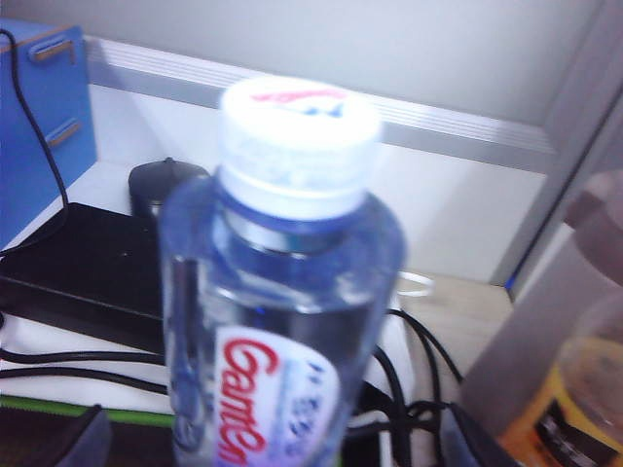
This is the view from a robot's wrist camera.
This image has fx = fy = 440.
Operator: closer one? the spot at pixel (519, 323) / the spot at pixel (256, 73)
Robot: The spot at pixel (519, 323).
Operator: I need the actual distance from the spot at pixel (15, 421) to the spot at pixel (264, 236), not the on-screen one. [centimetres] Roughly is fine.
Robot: Around 20 centimeters.
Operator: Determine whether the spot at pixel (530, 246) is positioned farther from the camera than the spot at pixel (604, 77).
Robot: Yes.
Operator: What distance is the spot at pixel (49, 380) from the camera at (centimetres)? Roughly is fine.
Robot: Around 23 centimeters.
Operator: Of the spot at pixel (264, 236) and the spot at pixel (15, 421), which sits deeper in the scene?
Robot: The spot at pixel (15, 421).
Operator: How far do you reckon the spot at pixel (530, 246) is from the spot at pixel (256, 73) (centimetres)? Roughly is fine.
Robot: Around 29 centimeters.
